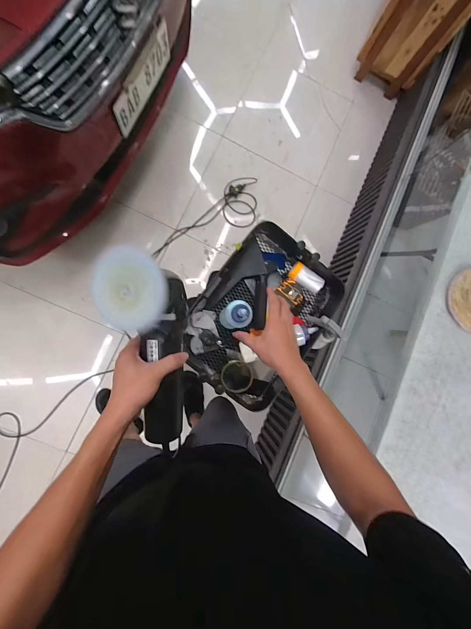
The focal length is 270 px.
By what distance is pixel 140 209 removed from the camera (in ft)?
4.75

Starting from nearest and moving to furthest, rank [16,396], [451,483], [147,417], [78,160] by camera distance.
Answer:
[147,417], [451,483], [78,160], [16,396]

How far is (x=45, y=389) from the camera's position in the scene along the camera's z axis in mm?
1370

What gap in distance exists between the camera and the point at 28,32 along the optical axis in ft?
2.00

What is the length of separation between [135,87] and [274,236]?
733 mm

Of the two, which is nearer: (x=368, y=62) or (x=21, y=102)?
(x=21, y=102)

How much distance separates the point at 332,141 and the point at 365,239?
2.269 feet

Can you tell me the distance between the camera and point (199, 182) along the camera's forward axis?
150.1cm

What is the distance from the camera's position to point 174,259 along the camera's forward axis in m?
1.45

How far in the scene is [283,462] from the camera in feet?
3.73

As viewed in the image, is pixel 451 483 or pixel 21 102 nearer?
pixel 21 102

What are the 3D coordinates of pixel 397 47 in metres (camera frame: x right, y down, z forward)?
(0.880, -1.452, 1.491)

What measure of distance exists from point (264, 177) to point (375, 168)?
2.098 feet

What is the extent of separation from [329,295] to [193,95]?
1378 millimetres

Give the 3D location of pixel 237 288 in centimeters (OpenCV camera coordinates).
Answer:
(0.4, -7.4, 76.7)

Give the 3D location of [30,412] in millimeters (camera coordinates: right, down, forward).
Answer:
(-999, 476, 1338)

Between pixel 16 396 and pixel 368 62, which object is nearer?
pixel 16 396

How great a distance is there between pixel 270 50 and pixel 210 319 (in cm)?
189.0

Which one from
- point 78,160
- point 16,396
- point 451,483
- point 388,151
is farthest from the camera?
point 388,151

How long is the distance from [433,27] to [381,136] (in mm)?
525

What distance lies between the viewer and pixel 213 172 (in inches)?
62.24

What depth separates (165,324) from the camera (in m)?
0.41

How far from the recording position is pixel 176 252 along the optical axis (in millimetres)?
1452
